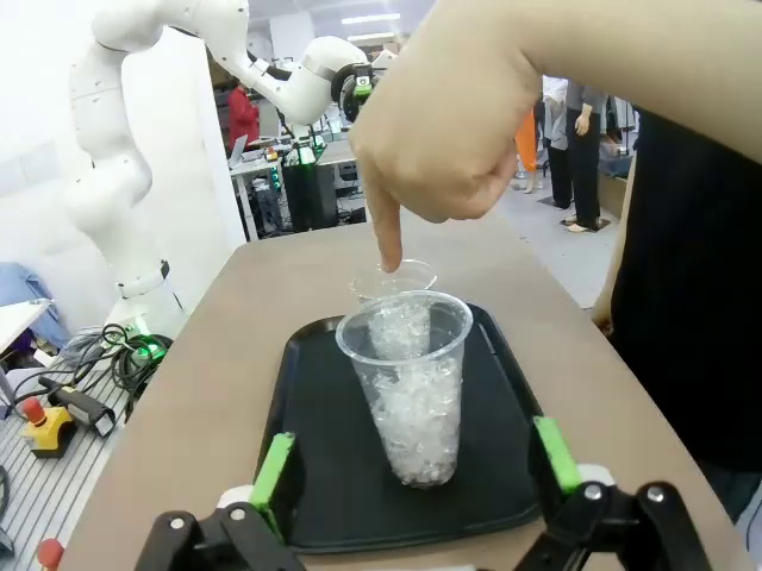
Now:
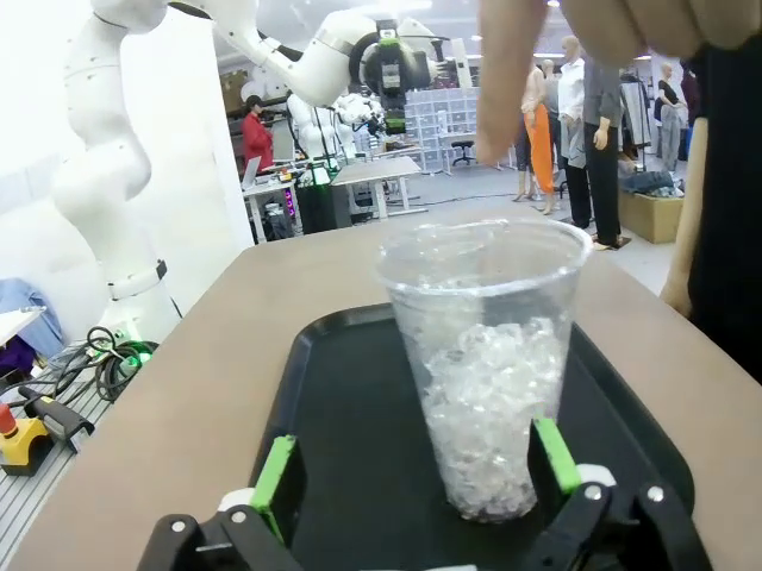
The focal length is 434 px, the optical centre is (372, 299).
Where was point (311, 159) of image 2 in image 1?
[297, 139]
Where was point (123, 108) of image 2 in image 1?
[126, 127]
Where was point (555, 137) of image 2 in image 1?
[540, 116]
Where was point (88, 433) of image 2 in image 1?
[111, 419]
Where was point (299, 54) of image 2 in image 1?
[287, 74]
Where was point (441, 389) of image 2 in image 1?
[382, 402]
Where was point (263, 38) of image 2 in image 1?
[253, 61]
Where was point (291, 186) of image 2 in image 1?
[277, 164]
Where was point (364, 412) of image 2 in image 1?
[339, 406]
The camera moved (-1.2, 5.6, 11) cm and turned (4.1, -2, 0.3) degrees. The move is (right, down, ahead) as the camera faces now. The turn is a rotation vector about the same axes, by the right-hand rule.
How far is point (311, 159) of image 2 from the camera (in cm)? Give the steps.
Match in image 1: (297, 139)
Lens distortion: too large to triangulate
Estimated depth ≈ 320.9 cm
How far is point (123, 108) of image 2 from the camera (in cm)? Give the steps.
Match in image 1: (126, 127)
Lens distortion: too large to triangulate
Estimated depth ≈ 61.7 cm
